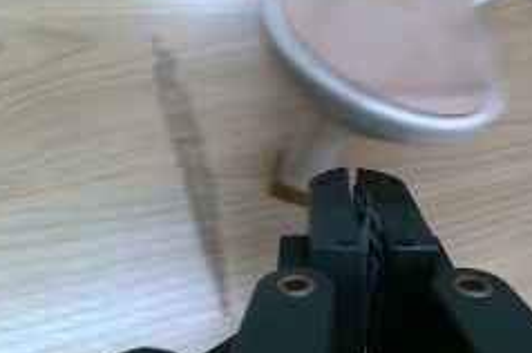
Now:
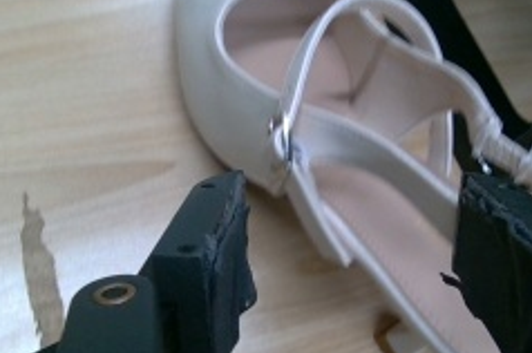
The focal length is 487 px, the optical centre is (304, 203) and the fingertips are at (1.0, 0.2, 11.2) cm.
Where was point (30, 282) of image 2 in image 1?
[167, 117]
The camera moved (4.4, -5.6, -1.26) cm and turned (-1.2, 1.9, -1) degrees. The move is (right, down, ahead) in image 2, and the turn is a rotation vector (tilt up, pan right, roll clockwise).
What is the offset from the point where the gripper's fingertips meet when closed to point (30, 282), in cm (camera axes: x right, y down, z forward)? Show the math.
Same point in image 1: (167, 117)
Lens distortion: small
Corrected for the turn = (167, 117) rotated by (1.2, -1.9, 1) degrees = (150, 103)
Shift in y = 103 - 282 = -179 px
Pixels from centre = 103 - 203 = -100 px
Depth = (focal length · move down - pixels from centre · move ahead) / shift = (487 · (-5.6) - (-100) · (-1.26)) / (-179) = (-2727.2 - 126) / (-179) = -2853.2 / (-179) = 15.9 cm
Right of the camera = (x - centre x) · depth / focal length = (30 - 304) · 15.9 / 487 = -8.9 cm
Down from the camera = (y - centre y) · depth / focal length = (282 - 203) · 15.9 / 487 = 2.6 cm
From the fingertips = (right, down, depth) - fingertips = (-8.9, 2.6, 15.9) - (1.0, 0.2, 11.2) = (-9.9, 2.4, 4.7) cm
Is that point where the fingertips would close? no
